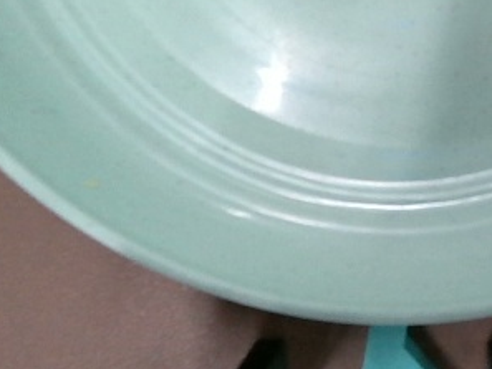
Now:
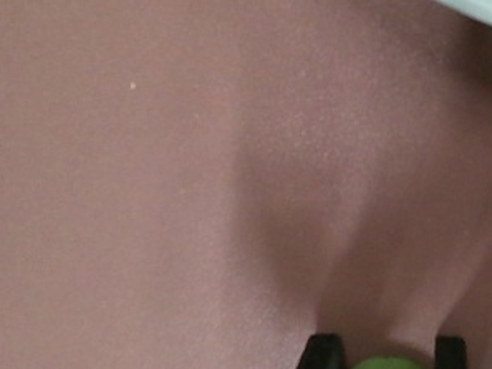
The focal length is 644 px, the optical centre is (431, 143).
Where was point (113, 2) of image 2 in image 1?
out of view
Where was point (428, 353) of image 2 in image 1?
on the gripper
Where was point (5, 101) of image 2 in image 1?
out of view
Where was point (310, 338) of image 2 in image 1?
on the gripper
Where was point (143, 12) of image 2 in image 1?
out of view
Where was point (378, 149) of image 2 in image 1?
[77, 314]
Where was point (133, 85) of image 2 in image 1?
out of view
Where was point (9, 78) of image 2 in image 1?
out of view
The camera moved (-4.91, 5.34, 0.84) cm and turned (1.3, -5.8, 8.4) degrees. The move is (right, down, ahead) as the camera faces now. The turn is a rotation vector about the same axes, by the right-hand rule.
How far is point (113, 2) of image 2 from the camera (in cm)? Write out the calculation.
Match in image 1: out of view, so can't triangulate
Estimated depth ≈ 14.7 cm
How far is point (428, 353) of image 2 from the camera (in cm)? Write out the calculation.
Match in image 1: it moves with the camera, so can't triangulate
Estimated depth ≈ 15.7 cm
